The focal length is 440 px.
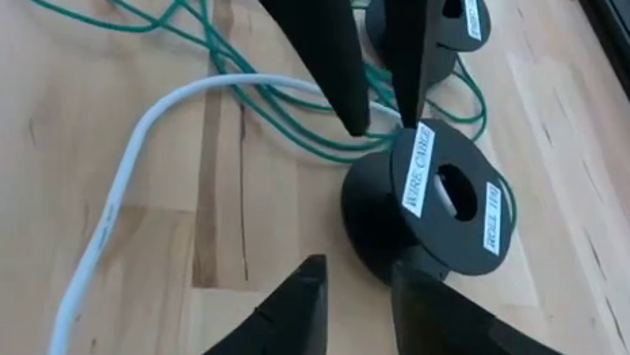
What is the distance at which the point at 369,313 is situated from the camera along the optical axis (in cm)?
18.2

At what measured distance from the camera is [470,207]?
17.9 cm

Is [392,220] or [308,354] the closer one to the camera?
[308,354]

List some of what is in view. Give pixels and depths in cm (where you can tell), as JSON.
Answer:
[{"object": "small black spool", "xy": [435, 206], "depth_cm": 16.4}, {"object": "white cord", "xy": [107, 213]}]

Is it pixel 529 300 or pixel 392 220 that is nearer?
pixel 392 220

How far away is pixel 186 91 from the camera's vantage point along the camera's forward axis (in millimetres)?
203

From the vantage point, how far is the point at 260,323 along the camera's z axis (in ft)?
0.226

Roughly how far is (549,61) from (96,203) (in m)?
0.352

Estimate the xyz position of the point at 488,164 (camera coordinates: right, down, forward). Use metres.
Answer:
(0.078, -0.006, 0.195)

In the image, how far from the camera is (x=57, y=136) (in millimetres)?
171

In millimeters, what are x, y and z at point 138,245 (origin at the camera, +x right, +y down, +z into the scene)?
(-65, 25, 161)

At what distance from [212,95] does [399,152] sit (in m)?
0.096

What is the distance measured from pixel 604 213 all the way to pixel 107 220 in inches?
11.61

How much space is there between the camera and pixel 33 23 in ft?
0.632

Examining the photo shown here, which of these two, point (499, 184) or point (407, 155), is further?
point (499, 184)

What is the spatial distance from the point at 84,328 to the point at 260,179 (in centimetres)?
8.9

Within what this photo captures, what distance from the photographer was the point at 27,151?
164 mm

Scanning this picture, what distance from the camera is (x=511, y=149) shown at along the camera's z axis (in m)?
0.279
